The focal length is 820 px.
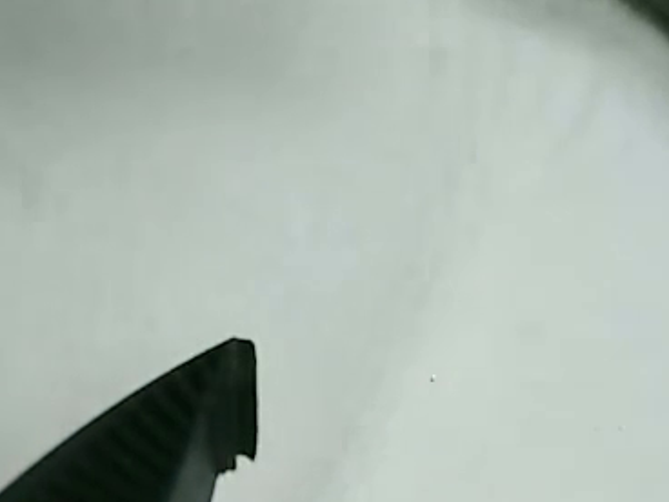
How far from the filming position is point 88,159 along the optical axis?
0.188 meters

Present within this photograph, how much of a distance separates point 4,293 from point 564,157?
143 mm

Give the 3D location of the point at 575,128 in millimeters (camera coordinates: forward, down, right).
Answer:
(215, -32, 62)

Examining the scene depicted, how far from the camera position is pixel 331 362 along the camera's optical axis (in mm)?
209

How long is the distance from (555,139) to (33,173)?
129 millimetres

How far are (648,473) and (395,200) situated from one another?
0.355 ft

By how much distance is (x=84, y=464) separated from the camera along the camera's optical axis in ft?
0.331

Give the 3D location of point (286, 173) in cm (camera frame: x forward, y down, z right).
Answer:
(19.9, -1.9, -1.2)

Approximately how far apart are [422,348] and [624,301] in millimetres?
58

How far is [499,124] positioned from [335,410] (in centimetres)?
8.4

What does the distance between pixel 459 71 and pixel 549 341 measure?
0.248ft

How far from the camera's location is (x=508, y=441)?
224 mm

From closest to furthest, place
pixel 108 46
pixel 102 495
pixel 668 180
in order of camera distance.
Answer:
pixel 102 495 < pixel 108 46 < pixel 668 180

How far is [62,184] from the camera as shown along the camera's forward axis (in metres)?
0.188

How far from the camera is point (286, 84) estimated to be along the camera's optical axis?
0.196m

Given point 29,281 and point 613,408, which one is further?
point 613,408

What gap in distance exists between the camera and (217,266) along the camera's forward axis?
199 mm

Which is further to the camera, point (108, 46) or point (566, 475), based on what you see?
point (566, 475)

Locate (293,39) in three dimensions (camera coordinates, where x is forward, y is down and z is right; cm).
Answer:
(19.5, -5.0, -1.0)

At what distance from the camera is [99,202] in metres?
0.190

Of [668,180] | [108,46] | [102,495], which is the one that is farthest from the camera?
[668,180]

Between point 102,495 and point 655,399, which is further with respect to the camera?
point 655,399

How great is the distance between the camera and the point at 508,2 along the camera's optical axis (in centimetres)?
20.6
